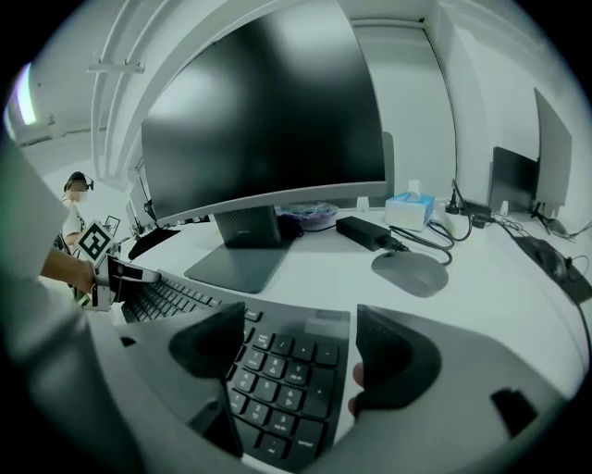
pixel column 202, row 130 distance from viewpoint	6.6 inches
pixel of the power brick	column 365, row 231
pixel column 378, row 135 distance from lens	4.6 inches
